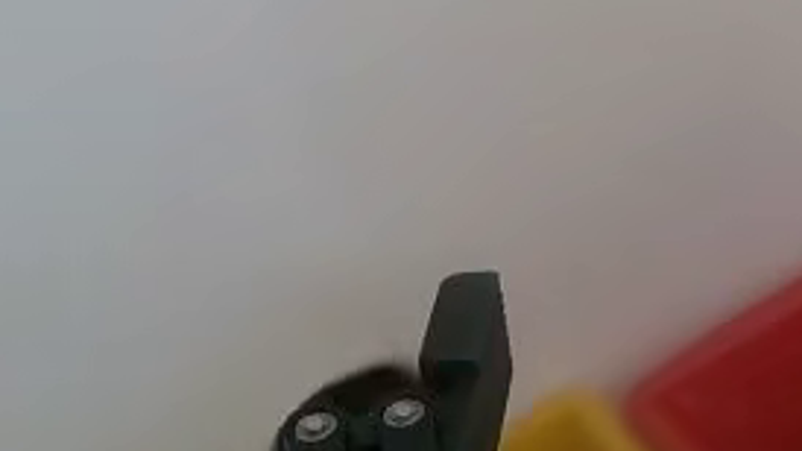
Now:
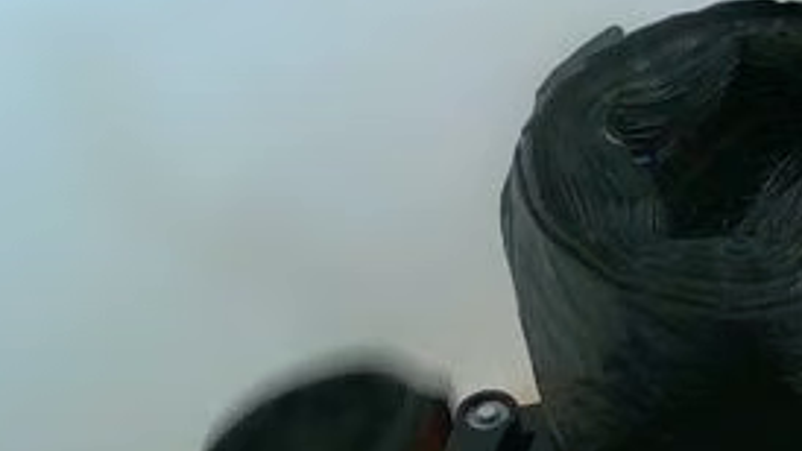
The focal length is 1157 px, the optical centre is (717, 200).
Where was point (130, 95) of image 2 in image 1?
[213, 198]
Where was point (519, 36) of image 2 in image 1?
[499, 113]
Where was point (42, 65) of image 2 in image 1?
[150, 186]
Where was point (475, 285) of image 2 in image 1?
hidden
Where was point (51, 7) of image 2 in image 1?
[151, 146]
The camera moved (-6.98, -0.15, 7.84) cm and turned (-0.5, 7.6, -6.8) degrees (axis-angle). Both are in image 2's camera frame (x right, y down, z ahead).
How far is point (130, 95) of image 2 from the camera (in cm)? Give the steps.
In image 1: (213, 198)
Lens distortion: small
Without the rotation = (213, 198) rotated by (0.5, -7.6, 6.8) degrees = (23, 114)
Shift in x = 23 - 130 = -107 px
Pixels from centre = 23 - 717 = -694 px
Depth = (focal length * move right - pixels from centre * move ahead) / shift = (1157 * (-6.98) - (-694) * 7.84) / (-107) = (-8075.86 - (-5440.96)) / (-107) = -2634.9 / (-107) = 24.6 cm
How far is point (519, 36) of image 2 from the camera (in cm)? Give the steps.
In image 1: (499, 113)
Lens distortion: small
Without the rotation = (499, 113) rotated by (0.5, -7.6, 6.8) degrees = (348, 64)
Shift in x = 348 - 519 = -171 px
Pixels from centre = 348 - 717 = -369 px
Depth = (focal length * move right - pixels from centre * move ahead) / shift = (1157 * (-6.98) - (-369) * 7.84) / (-171) = (-8075.86 - (-2892.96)) / (-171) = -5182.9 / (-171) = 30.3 cm
